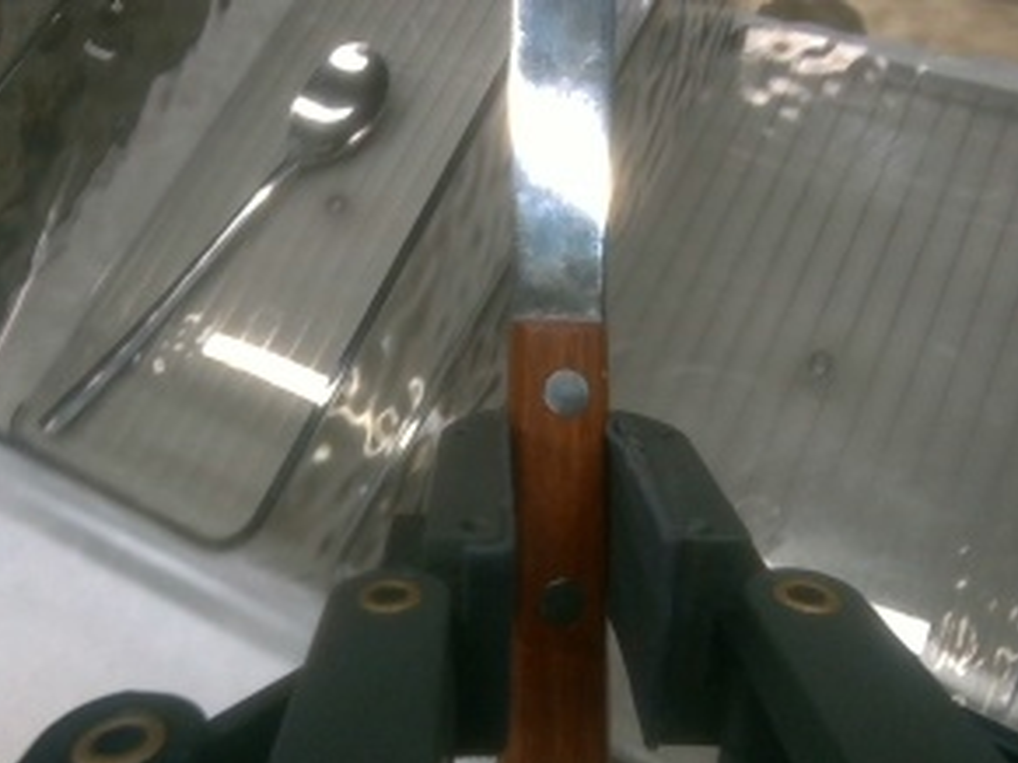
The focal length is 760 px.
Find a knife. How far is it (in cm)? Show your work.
Location: (557, 82)
Opposite edges: (512, 419), (603, 420)
Apparent size = √((603 − 512)² + (420 − 419)²) = 91 px
Real size ≈ 1.0 cm
Depth = focal length × real size ÷ apparent size = 760 × 1.0 ÷ 91 = 8.4 cm
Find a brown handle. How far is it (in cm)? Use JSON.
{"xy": [554, 761], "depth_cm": 8.3}
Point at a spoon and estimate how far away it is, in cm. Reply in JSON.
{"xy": [344, 96], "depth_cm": 28.4}
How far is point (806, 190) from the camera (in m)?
0.261
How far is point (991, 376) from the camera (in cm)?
22.8
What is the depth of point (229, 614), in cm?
23.8
